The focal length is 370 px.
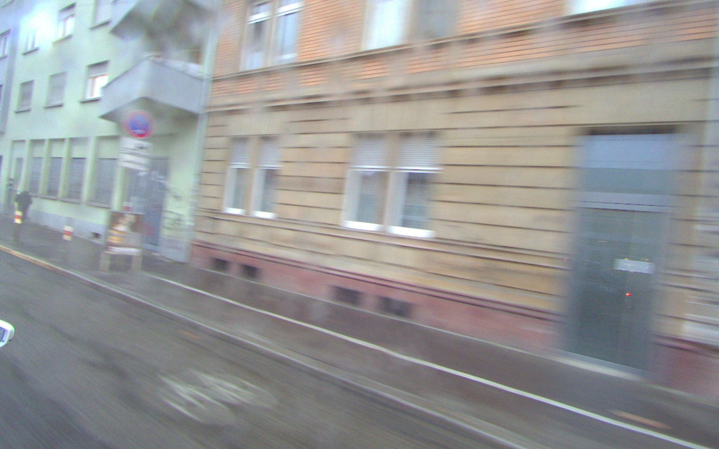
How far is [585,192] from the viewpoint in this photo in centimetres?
560

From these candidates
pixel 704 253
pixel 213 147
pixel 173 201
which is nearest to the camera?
pixel 704 253

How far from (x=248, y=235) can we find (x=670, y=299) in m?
8.01

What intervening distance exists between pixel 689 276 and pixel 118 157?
33.9 ft

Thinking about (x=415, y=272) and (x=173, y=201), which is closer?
(x=415, y=272)

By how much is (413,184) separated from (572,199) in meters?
2.91

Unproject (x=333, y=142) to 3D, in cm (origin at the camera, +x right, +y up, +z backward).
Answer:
(-59, 187, -783)

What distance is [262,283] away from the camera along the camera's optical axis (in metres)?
8.51

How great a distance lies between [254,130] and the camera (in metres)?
9.07

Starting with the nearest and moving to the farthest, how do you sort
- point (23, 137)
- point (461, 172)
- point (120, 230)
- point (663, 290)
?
1. point (663, 290)
2. point (461, 172)
3. point (120, 230)
4. point (23, 137)

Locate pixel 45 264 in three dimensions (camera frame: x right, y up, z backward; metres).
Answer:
(-6.86, -0.63, -8.03)

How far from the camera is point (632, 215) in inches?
210

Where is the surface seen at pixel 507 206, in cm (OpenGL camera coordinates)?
(235, 44, -594)

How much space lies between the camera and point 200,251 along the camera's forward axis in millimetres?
9754

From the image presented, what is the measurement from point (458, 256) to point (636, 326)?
2.64 meters

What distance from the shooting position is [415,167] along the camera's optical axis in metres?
7.03

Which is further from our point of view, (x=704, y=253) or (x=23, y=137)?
(x=23, y=137)

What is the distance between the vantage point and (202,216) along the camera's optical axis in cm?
997

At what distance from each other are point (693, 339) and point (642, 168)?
229cm

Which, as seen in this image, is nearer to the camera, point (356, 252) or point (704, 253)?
point (704, 253)

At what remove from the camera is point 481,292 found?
6.06 m

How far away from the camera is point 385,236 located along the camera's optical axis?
23.1 ft

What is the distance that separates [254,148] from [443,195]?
501 cm
